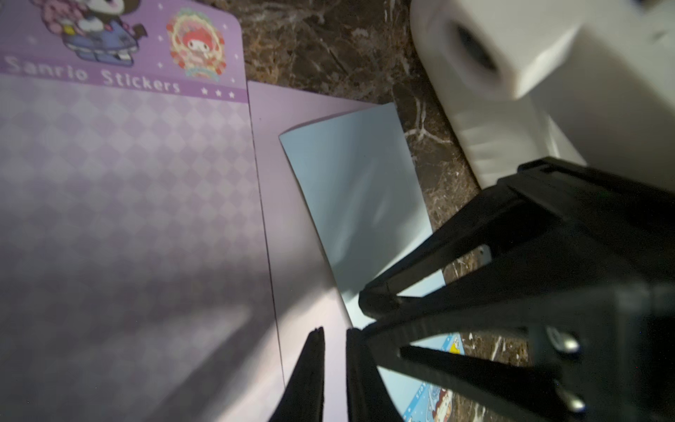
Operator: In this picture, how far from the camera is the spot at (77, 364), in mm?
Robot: The depth is 72 mm.
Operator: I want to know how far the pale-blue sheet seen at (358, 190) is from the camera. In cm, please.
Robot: It's 14.4 cm away.
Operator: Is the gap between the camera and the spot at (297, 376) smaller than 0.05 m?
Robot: no
